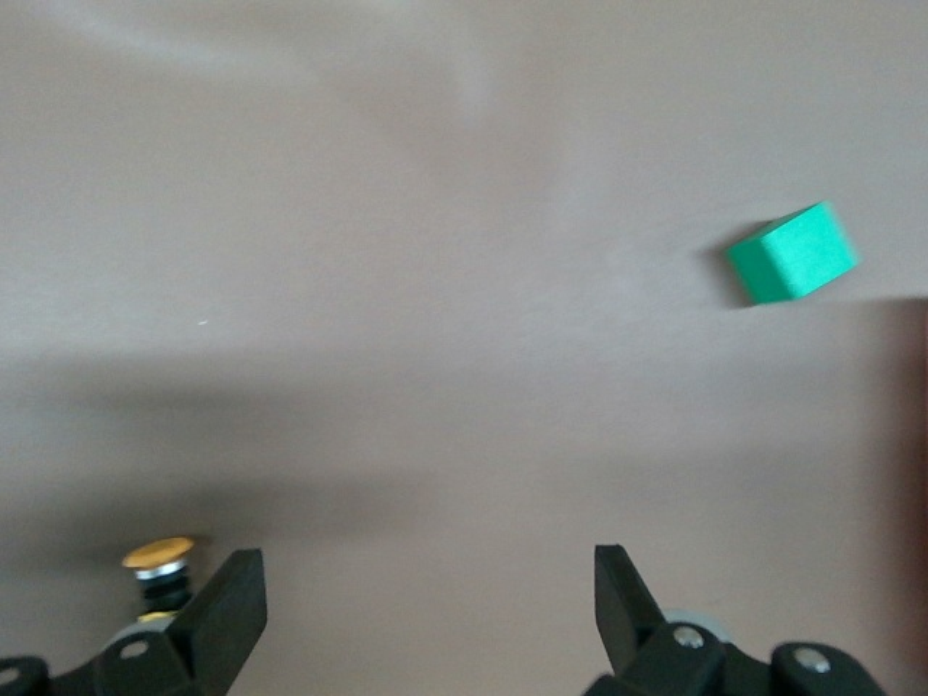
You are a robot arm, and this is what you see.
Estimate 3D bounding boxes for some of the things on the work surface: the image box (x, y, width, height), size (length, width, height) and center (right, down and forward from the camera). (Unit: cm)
- green cube: [726, 202, 132, 101], [5.9, 5.1, 4.9], [22.4, -6.4, 39.0] cm

